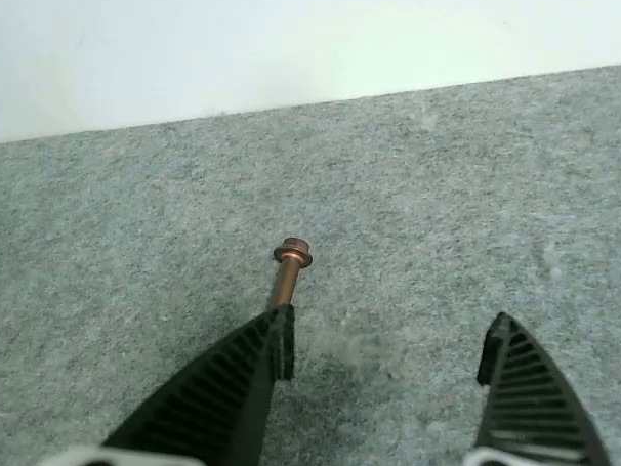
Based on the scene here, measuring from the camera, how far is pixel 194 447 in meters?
0.08

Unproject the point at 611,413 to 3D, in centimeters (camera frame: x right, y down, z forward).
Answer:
(11.2, 6.7, 16.8)

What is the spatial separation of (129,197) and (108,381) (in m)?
0.14

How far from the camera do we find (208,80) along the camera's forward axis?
1.137ft

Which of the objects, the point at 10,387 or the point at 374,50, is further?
the point at 374,50

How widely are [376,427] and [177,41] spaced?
0.28 metres

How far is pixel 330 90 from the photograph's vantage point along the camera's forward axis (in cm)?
33.6

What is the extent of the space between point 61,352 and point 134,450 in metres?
0.21

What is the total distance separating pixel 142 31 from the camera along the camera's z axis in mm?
325

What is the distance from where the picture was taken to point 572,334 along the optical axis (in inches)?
7.49

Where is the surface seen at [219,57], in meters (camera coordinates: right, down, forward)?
(-0.064, -0.124, 0.331)

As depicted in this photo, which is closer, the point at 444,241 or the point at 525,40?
the point at 444,241

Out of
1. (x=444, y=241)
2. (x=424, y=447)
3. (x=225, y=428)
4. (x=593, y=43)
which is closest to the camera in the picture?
(x=225, y=428)

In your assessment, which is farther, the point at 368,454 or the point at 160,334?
the point at 160,334

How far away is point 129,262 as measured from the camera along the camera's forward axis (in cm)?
28.6

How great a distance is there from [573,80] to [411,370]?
22.1cm

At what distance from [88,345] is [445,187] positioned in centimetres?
21.3

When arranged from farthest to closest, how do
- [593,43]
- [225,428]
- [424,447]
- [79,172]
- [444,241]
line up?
[79,172]
[593,43]
[444,241]
[424,447]
[225,428]

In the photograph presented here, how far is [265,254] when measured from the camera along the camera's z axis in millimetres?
262

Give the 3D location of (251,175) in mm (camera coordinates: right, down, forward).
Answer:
(-39, -38, 310)

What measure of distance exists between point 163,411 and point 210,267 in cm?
18.5

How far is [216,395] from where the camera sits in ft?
0.30

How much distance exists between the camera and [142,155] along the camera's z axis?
0.36 metres
